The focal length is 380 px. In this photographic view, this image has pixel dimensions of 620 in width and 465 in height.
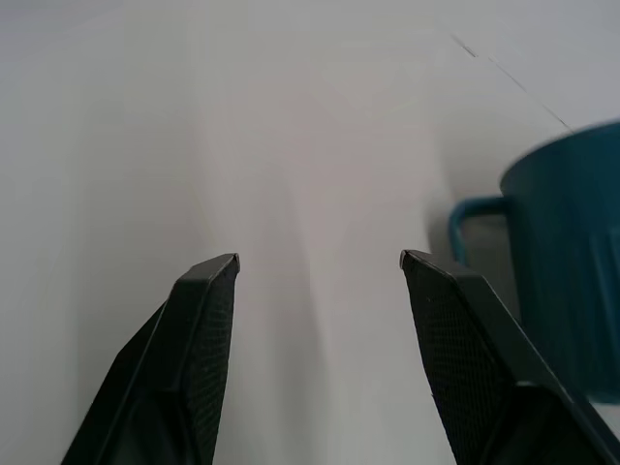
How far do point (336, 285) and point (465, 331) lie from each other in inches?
4.79

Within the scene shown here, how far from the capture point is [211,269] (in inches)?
3.19

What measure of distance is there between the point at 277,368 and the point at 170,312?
11.2 centimetres

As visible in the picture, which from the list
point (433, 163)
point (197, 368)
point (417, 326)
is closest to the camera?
point (197, 368)

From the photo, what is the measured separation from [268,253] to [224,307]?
0.354 ft

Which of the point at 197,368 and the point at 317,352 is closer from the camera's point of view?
the point at 197,368

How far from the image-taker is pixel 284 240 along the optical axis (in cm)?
19.3

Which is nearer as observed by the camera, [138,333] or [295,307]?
[138,333]

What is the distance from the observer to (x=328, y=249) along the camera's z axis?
0.633ft

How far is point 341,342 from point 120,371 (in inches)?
4.94

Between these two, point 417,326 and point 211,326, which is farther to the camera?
point 417,326

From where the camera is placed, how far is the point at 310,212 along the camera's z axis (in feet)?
0.657

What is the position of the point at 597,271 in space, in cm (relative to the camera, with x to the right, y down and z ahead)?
(10.5, 1.4, 13.4)

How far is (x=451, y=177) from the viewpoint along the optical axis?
0.217 metres

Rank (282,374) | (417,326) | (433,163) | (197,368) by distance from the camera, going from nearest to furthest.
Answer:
(197,368) < (417,326) < (282,374) < (433,163)

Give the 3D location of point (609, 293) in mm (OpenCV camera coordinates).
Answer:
(106, 21, 131)

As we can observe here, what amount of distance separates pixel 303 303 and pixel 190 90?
0.140m

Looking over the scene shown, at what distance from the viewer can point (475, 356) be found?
0.062m

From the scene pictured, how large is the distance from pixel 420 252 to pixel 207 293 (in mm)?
56

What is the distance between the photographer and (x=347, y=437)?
0.157 m

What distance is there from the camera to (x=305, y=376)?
167 mm

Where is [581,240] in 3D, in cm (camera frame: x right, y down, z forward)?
(10.2, 0.3, 13.8)

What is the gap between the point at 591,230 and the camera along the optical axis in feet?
0.447
